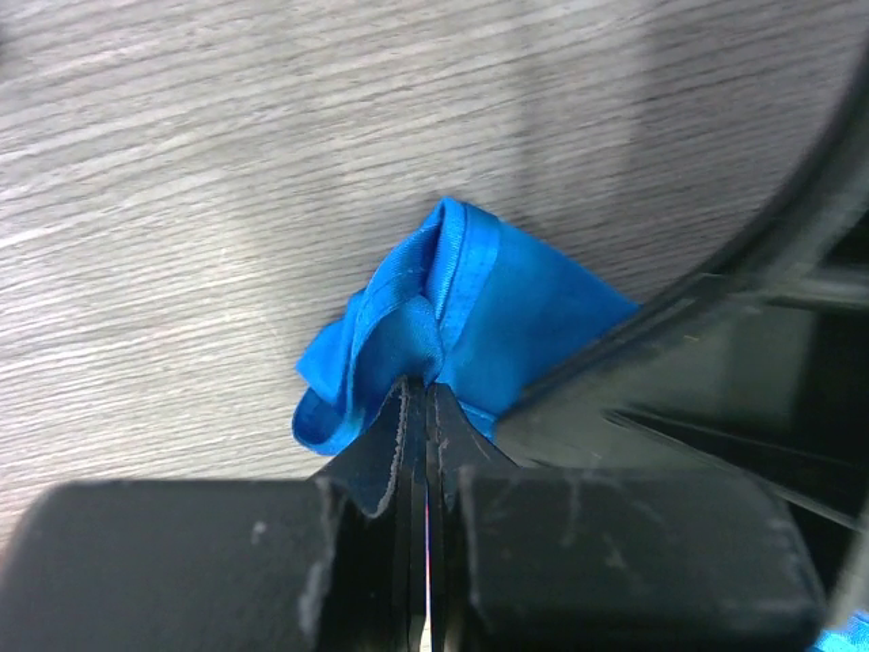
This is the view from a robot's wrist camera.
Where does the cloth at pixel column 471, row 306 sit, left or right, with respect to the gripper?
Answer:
That's right.
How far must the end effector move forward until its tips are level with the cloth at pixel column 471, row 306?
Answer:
Approximately 15 mm.
